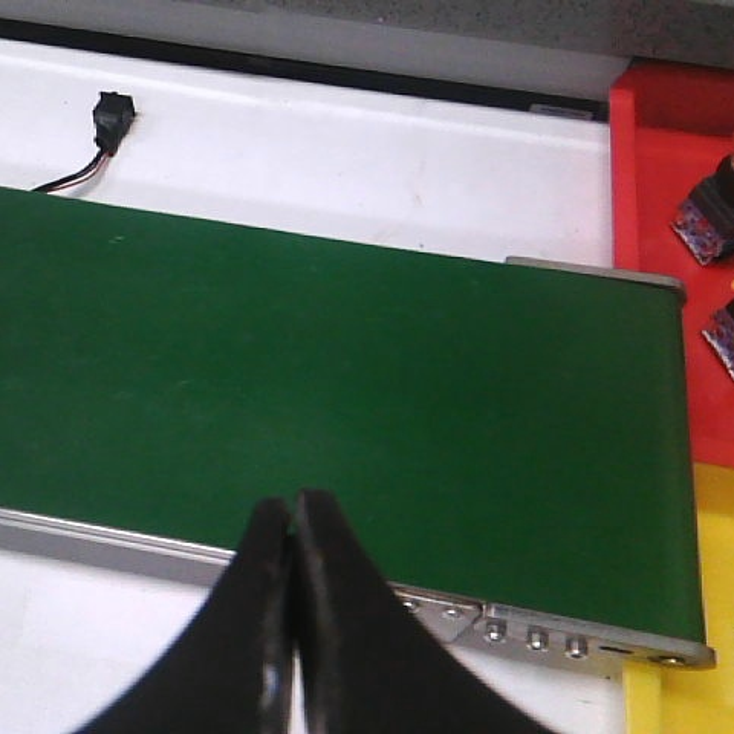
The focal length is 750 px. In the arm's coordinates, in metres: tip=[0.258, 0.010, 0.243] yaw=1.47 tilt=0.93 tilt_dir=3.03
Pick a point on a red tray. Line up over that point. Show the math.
Red tray: at (704, 410)
Spot straight below the gripper: (302, 706)
Gap right in the picture ≈ 0.201 m
Gap up in the picture ≈ 0.137 m
Picture right, in the arm's axes = (cos(yaw), sin(yaw)) = (cos(1.47), sin(1.47)) = (0.101, 0.995)
Picture up, in the arm's axes = (-sin(yaw), cos(yaw)) = (-0.995, 0.101)
Move = gap right · picture right + gap up · picture up = 0.201 · (0.101, 0.995) + 0.137 · (-0.995, 0.101) = (-0.116, 0.214) m
New position = tip + move = (0.258, 0.010) + (-0.116, 0.214) = (0.142, 0.224) m
Length of the move = √((-0.116)² + 0.214²) = 0.243 m
Lined up before the move (within 0.02 m)? 0.243 ≥ 0.02, so no
